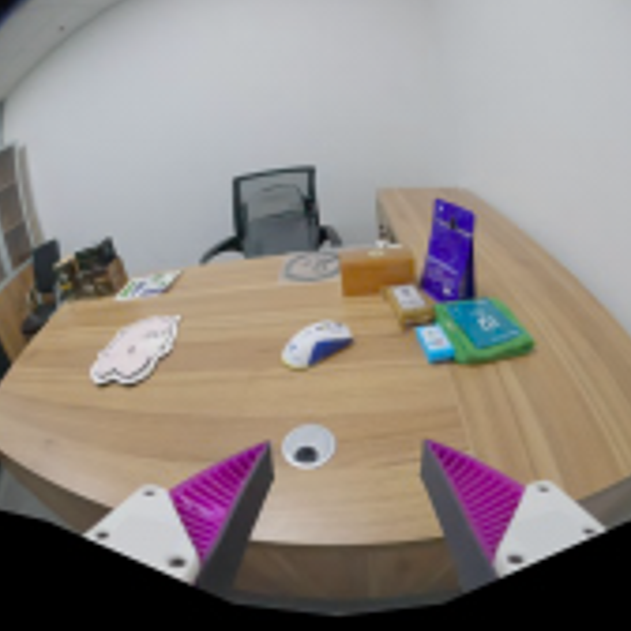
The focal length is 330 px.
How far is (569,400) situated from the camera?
36.2 cm

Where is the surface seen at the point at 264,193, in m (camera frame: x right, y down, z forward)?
(-0.239, -0.561, 1.433)

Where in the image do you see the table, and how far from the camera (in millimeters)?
(144, 437), 421 millimeters

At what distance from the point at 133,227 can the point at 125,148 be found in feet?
1.901

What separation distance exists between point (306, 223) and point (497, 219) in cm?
80.1

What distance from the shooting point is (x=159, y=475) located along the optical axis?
366 millimetres

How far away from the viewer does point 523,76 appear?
25.81 inches

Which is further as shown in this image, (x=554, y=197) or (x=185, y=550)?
(x=554, y=197)

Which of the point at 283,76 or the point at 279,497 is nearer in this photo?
the point at 279,497

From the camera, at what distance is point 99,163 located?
1760 mm

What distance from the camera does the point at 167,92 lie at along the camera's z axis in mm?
1515

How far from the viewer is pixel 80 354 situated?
63.0 cm

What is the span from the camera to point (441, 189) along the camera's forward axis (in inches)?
57.23

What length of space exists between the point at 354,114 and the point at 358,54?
38.6cm

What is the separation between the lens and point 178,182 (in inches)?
72.62

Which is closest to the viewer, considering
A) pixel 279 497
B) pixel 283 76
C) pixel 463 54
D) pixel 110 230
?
pixel 279 497

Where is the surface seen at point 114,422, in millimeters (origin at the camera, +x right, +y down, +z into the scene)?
(-338, 175, 449)

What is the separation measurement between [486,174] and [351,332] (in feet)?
3.696
